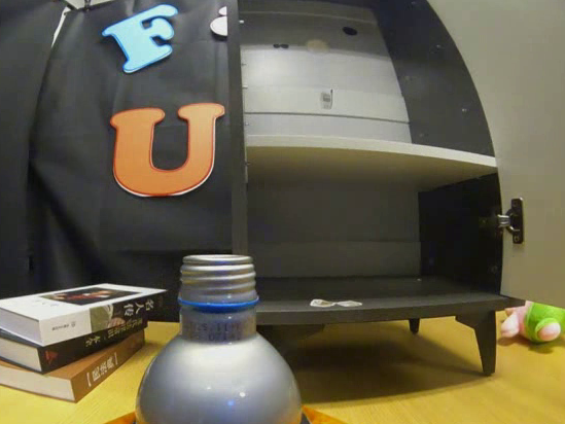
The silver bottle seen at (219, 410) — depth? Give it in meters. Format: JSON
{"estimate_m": 0.074}
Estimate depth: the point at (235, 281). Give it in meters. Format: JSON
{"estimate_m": 0.094}
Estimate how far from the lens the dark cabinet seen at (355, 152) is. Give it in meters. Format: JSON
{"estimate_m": 0.362}
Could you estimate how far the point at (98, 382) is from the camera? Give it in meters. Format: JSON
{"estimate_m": 0.331}
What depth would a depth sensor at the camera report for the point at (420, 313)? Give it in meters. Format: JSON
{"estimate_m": 0.325}
